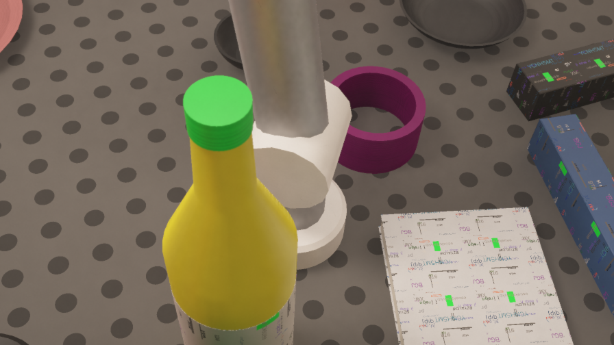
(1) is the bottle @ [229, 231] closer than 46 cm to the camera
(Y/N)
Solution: Y
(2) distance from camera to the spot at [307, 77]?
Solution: 45.9 cm
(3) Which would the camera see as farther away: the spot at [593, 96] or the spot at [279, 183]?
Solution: the spot at [593, 96]
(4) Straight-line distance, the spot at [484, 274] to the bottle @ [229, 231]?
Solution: 29.9 cm
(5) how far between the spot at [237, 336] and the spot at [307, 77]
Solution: 16.7 cm
